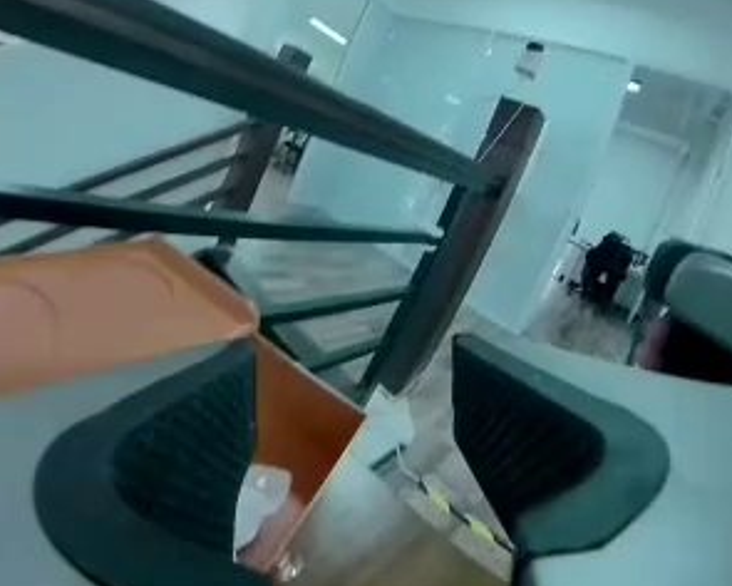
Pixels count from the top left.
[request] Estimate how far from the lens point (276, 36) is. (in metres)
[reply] 2.85
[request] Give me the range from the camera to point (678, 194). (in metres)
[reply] 4.45
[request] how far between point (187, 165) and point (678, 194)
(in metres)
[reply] 6.12
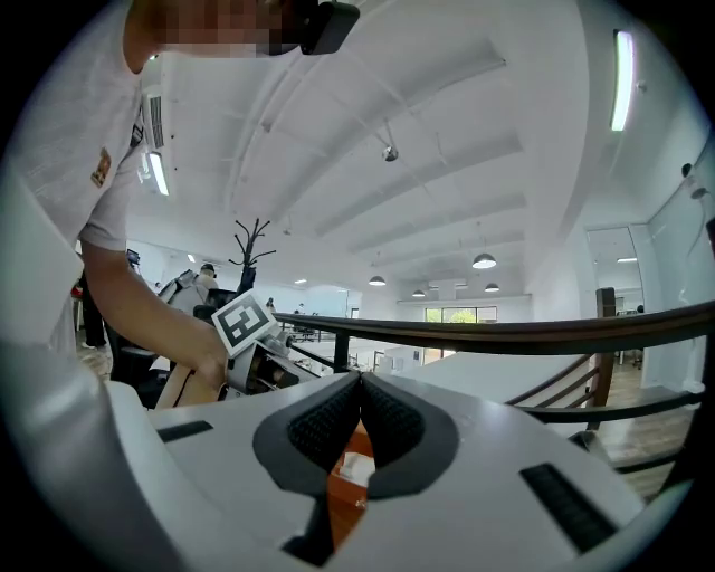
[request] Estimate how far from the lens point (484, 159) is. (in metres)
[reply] 2.40
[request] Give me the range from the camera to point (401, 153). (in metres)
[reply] 2.80
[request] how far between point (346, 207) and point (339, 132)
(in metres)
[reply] 2.33
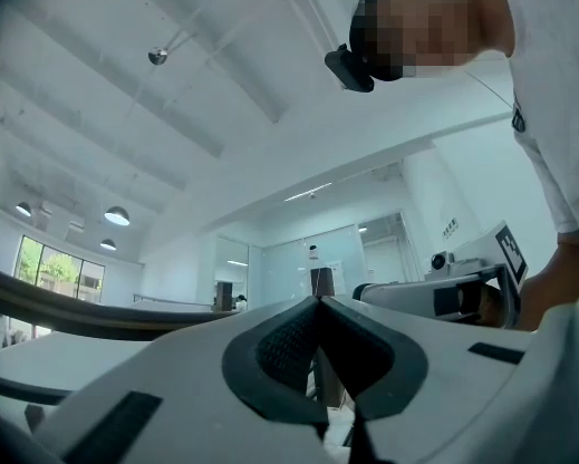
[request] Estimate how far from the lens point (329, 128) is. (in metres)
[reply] 1.96
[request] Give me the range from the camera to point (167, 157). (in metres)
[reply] 3.59
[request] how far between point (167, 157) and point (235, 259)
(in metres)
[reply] 3.12
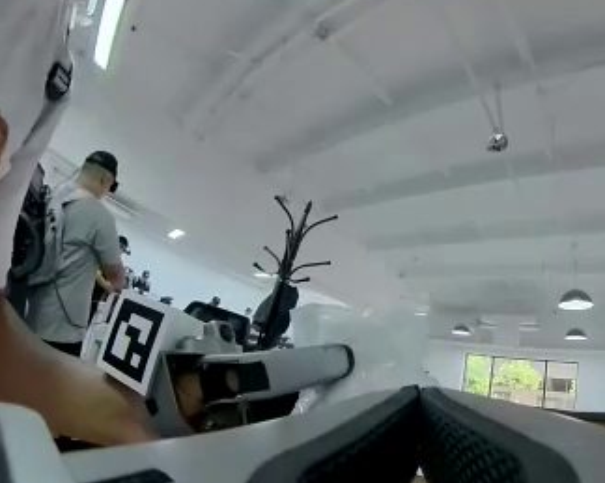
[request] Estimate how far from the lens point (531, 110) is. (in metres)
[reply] 2.42
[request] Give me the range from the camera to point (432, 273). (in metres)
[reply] 6.75
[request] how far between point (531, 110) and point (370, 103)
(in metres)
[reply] 2.10
